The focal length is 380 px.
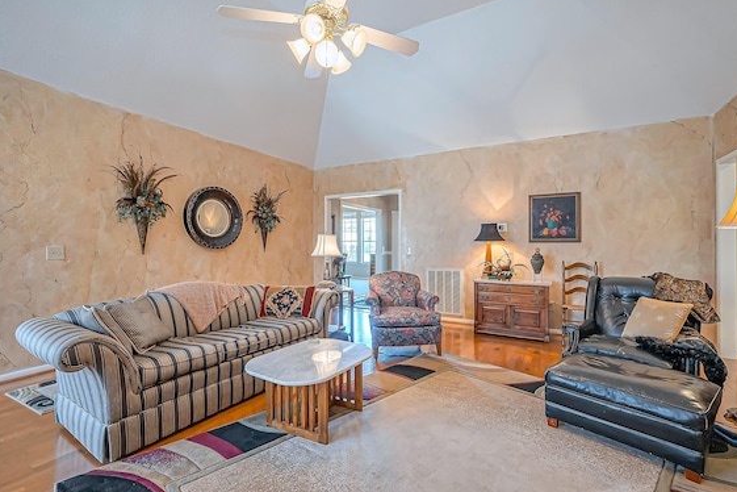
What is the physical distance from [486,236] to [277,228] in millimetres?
3372

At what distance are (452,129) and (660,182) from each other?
265cm

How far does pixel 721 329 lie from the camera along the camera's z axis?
400 centimetres

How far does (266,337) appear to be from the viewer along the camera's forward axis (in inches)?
127

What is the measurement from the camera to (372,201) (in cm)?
993

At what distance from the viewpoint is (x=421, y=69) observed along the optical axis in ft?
15.0

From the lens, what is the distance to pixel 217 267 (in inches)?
212

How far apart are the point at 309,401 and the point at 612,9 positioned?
4104 millimetres

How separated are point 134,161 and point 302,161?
2.86 m

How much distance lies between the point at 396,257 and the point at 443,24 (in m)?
6.85

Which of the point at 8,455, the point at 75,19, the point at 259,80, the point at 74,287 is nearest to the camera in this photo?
the point at 8,455

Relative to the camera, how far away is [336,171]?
22.8ft

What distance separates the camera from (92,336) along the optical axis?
2.14 meters

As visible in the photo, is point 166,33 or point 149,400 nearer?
point 149,400

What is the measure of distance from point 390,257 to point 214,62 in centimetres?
689

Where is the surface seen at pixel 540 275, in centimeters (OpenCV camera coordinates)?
(238, 41, 515)

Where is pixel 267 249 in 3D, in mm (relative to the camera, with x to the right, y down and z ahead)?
(-1645, 55, 6163)

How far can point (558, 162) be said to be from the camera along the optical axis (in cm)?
504

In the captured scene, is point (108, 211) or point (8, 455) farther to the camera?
point (108, 211)

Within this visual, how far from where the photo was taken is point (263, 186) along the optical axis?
6.03 metres

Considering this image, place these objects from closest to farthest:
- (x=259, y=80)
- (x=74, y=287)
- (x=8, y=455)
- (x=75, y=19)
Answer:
1. (x=8, y=455)
2. (x=75, y=19)
3. (x=74, y=287)
4. (x=259, y=80)

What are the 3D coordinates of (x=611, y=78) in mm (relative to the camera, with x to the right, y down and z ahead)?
(2630, -1810, 4011)

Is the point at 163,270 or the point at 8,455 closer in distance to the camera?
the point at 8,455
